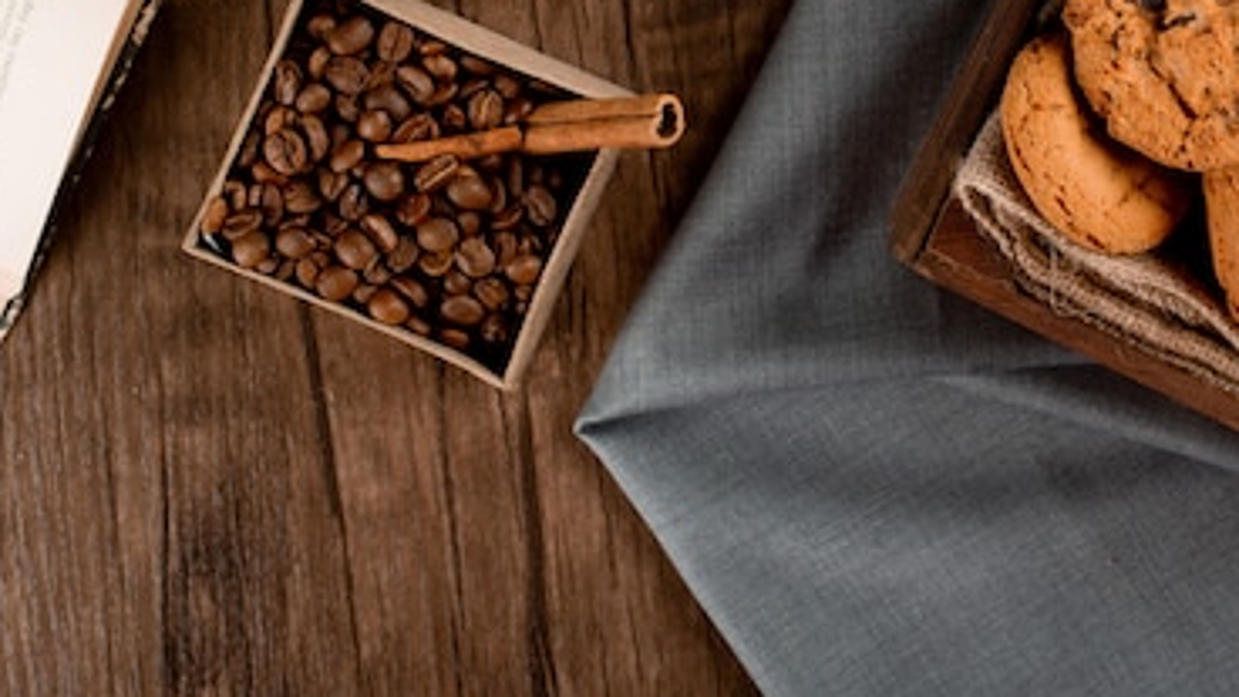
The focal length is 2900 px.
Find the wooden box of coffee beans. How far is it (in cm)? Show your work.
Pixel: (392, 196)
Edge pixels: (264, 75), (560, 281)
Apparent size = √((560 - 264)² + (281 - 75)²) = 361 px
Physical size ≈ 9.1 cm
Distance from the camera = focal length · physical size / apparent size = 2900 · 9.1 / 361 = 73.1 cm
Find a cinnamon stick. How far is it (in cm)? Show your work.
Pixel: (563, 129)
Edge pixels: (378, 153), (685, 116)
Apparent size = √((685 - 378)² + (153 - 116)²) = 309 px
Physical size ≈ 7.4 cm
Distance from the camera = focal length · physical size / apparent size = 2900 · 7.4 / 309 = 69.4 cm
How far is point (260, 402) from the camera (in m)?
0.778
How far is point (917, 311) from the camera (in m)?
0.764
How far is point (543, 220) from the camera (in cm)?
73.1
